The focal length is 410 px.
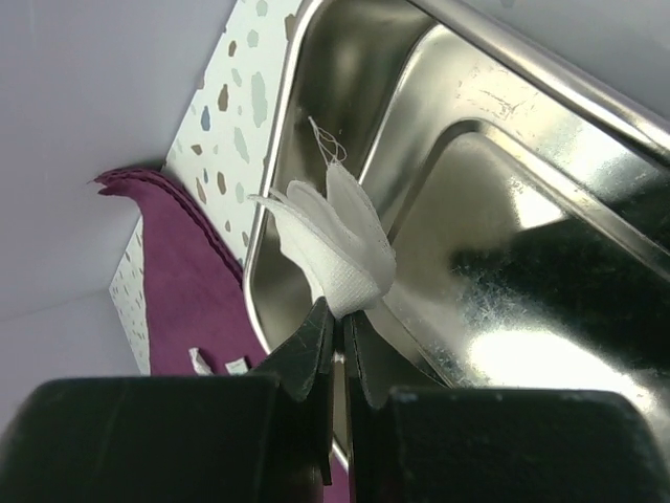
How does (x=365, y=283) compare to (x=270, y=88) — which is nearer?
(x=365, y=283)

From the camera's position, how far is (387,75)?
140 millimetres

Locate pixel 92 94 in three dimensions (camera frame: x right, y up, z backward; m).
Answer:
(-0.145, 0.094, -0.236)

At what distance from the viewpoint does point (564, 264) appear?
0.12 m

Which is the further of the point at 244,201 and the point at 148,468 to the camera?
the point at 244,201

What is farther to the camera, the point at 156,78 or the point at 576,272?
the point at 156,78

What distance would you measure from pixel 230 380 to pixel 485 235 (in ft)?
0.39

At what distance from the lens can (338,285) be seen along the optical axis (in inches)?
4.86

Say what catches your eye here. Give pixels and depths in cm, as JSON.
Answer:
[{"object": "crumpled white gauze wad", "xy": [337, 241], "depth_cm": 12.0}]

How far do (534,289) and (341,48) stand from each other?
0.312 feet

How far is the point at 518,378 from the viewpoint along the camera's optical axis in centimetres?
14.2

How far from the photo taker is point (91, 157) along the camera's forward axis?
30.4 cm

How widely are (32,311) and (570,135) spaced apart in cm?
89.3

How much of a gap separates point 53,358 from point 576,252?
89.5cm

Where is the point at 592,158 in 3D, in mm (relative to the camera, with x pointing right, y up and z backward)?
(65, 26, -106)

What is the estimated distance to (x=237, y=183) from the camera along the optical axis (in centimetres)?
26.0

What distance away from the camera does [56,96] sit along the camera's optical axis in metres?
0.22

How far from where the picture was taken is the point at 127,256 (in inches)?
22.45
